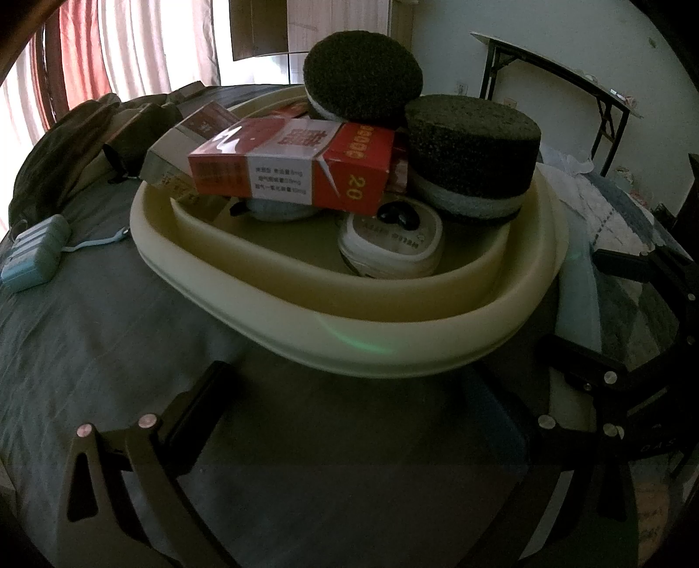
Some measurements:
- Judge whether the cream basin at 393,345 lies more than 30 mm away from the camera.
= Yes
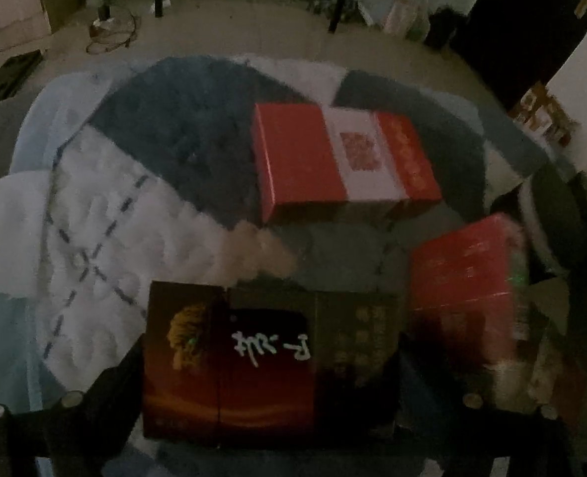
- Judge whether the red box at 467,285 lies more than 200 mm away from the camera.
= No
